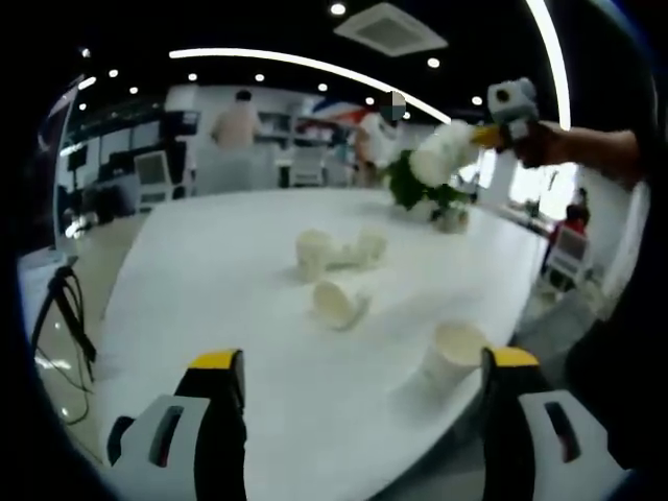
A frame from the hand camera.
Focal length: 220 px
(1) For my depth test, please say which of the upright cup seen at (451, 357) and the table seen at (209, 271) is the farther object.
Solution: table
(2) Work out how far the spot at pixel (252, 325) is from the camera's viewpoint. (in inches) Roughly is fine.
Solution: 12
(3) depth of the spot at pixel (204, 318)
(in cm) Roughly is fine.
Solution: 28
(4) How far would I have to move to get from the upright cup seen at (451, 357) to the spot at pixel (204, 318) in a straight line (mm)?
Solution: 348
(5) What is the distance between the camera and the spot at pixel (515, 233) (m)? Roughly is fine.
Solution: 1.28
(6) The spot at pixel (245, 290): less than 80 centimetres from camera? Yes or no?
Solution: Yes.
